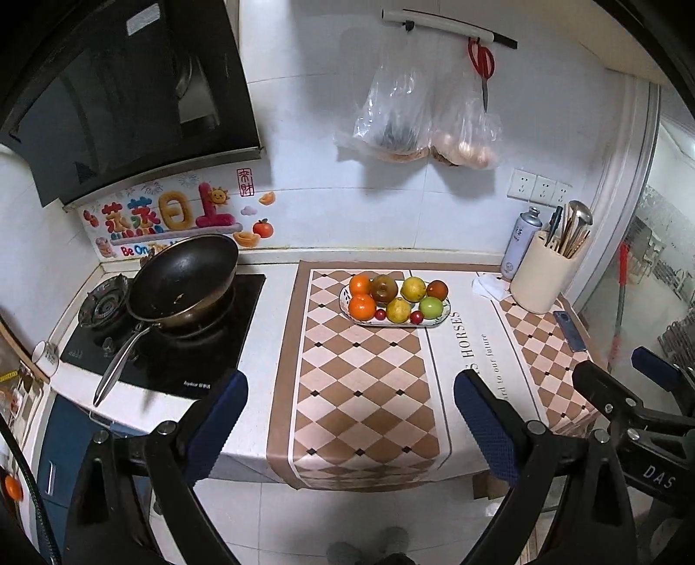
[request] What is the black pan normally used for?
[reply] It is used for frying and cooking food.
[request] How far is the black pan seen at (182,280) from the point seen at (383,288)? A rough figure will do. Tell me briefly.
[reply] They're about 53 cm apart.
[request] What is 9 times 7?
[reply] 63
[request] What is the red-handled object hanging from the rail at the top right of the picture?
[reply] A pair of scissors
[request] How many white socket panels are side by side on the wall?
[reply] Three
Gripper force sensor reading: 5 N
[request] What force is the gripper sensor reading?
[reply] 5 N
